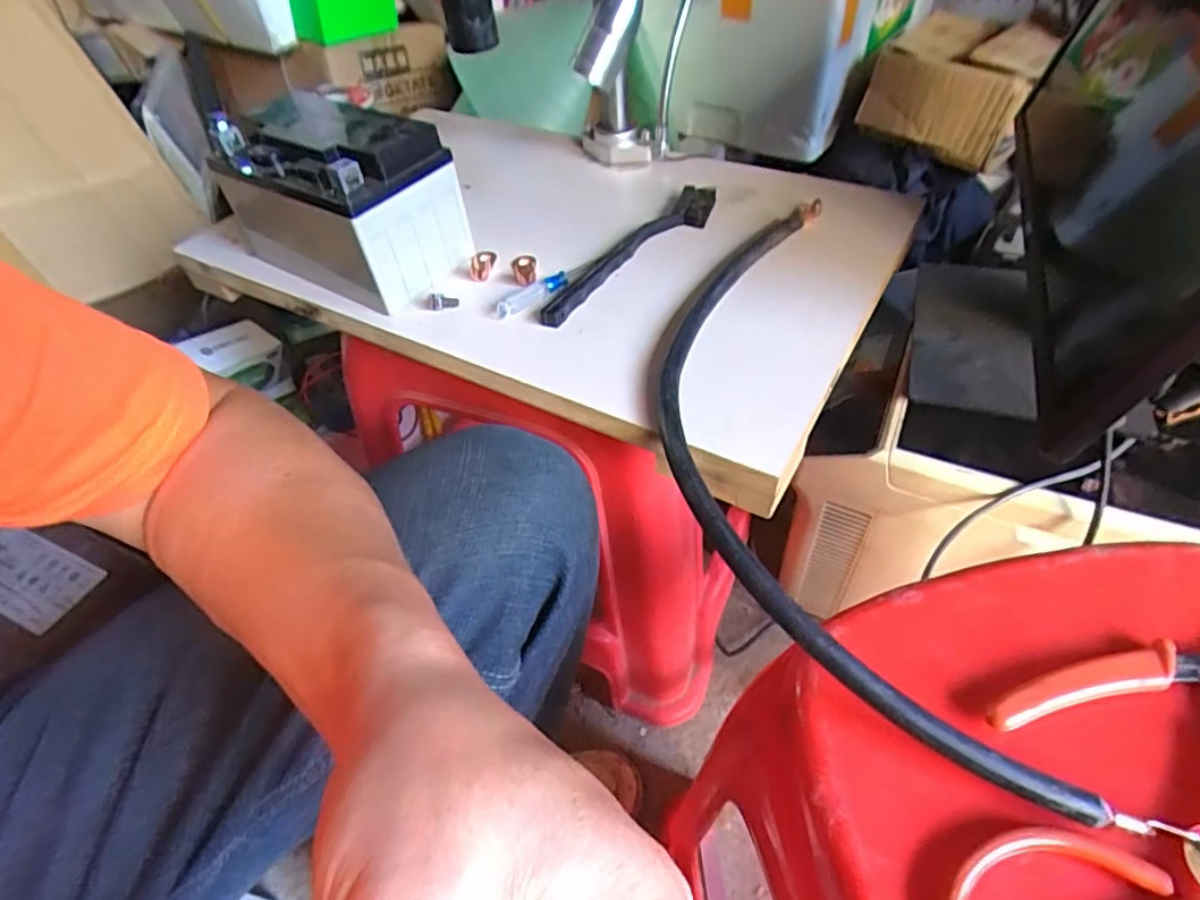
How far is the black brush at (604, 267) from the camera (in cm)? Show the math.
Edge pixels: (546, 326), (714, 189)
Physical size across the view ≈ 14.8 cm
Size in the image = √((714 − 546)² + (326 − 189)²) = 217 px
Focal length ≈ 630 px
Depth = focal length × physical size / size in the image = 630 × 14.8 / 217 = 43.0 cm
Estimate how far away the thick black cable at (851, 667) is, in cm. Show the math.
Edge pixels: (766, 224), (1090, 828)
Physical size across the view ≈ 36.2 cm
Size in the image = √((1090 − 766)² + (828 − 224)²) = 685 px
Depth = focal length × physical size / size in the image = 630 × 36.2 / 685 = 33.3 cm
